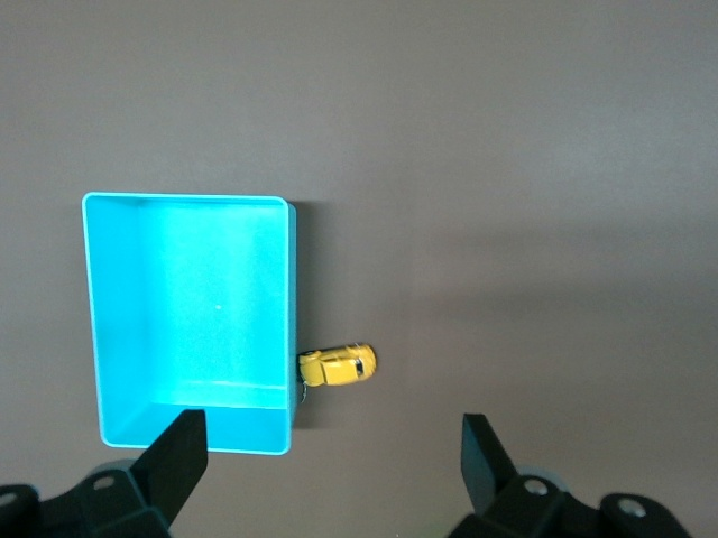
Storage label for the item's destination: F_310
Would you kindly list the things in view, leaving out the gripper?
Blue bin, yellow toy car, grey surface
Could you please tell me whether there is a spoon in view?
No, there is no spoon in view.
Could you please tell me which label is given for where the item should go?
The item should go to F_310.
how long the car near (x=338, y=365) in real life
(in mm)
about 108 mm
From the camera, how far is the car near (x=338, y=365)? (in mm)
about 593 mm
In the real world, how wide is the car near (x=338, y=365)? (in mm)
about 50 mm
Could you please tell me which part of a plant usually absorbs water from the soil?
The roots usually absorb water from the soil.
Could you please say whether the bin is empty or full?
It looks empty.
